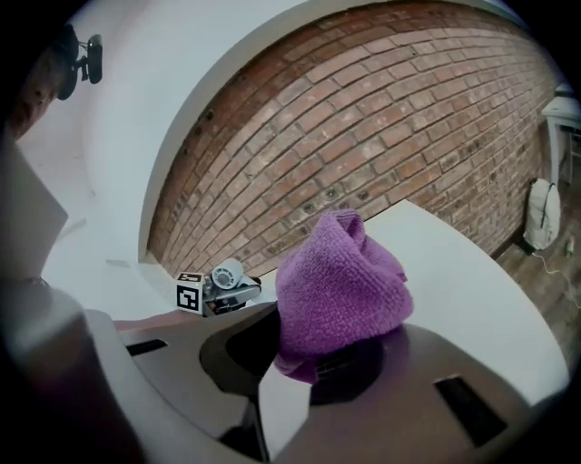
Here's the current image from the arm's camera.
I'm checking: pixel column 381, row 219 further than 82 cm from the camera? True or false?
False.
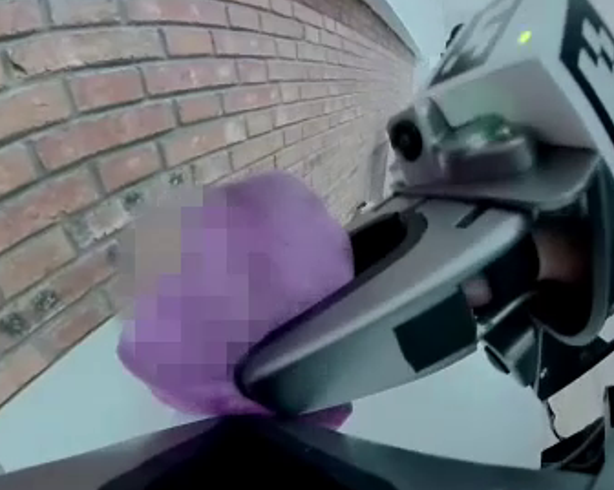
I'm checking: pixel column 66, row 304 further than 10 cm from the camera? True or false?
True.
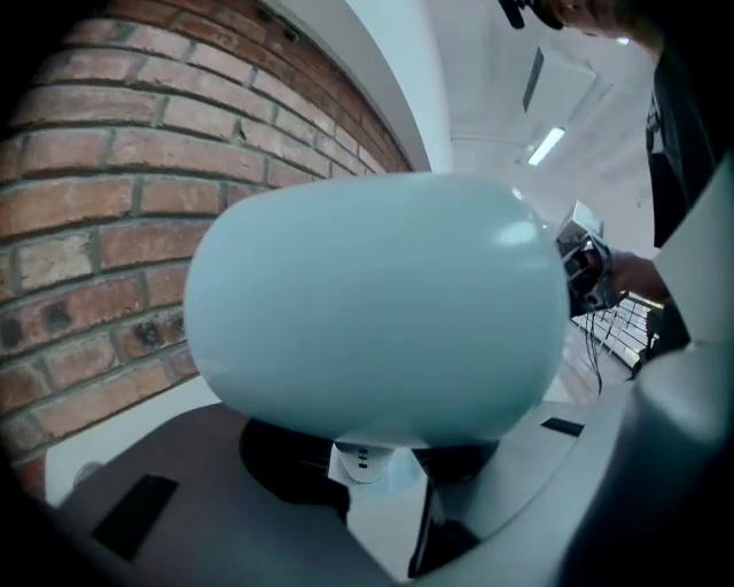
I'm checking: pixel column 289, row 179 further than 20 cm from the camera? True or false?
True.
